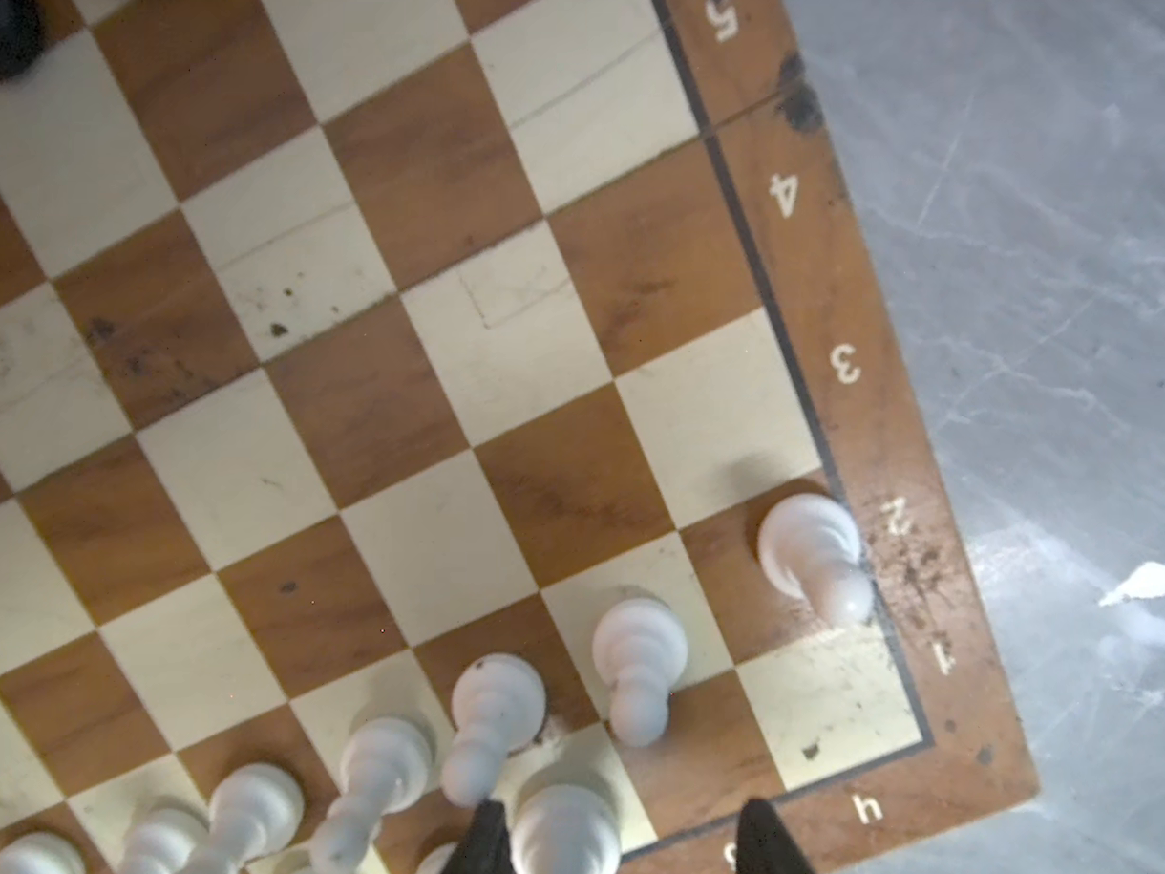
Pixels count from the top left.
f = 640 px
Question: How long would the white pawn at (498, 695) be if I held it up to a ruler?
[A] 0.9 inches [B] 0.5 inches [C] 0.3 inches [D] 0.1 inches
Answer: A

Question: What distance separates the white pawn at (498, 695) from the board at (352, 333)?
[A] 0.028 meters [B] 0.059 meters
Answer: B

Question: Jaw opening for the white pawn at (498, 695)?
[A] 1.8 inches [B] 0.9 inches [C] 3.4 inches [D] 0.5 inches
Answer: D

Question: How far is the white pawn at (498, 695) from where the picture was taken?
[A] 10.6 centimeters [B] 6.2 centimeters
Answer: A

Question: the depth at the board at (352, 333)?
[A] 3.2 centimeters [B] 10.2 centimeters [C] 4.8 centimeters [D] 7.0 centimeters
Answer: B

